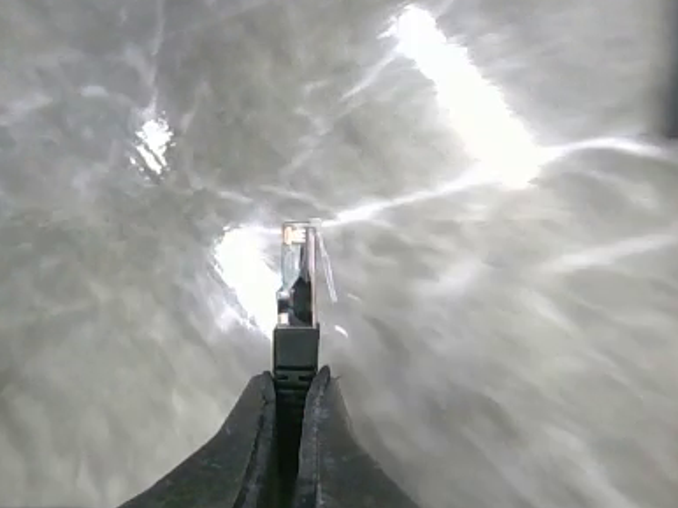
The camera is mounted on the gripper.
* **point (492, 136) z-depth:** 19.1 cm
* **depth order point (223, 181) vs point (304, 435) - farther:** Point (223, 181)
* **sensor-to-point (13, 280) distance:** 21.1 cm
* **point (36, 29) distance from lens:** 21.0 cm
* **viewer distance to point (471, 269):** 19.2 cm
